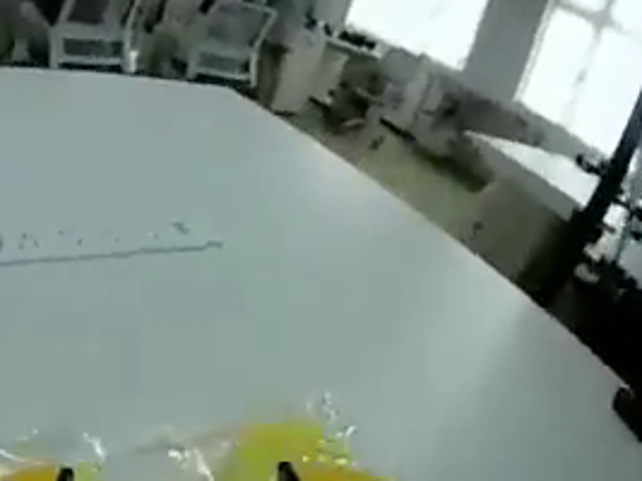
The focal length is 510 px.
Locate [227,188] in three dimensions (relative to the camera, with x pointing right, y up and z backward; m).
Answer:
(-0.123, 0.068, -0.661)

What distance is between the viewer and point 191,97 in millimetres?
1012

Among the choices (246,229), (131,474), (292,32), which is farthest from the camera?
(292,32)

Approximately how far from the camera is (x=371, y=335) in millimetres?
501

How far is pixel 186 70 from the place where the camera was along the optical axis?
9.583ft

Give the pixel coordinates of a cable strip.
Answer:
(78,244)

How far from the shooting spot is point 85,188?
521mm

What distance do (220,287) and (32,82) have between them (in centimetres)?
60.0

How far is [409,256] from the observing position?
27.72 inches

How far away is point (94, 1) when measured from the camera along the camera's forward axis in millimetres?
2162

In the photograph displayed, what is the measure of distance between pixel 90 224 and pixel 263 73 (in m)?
3.48

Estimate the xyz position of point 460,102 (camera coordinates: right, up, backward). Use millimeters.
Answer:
(1429, 1316, -4789)

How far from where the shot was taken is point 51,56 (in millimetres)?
2135

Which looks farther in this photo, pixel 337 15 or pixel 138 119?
pixel 337 15

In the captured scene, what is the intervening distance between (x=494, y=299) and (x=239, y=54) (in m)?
2.79

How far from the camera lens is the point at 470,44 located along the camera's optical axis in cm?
476.6

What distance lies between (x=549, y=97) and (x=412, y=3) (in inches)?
70.01

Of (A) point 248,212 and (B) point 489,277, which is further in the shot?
(B) point 489,277
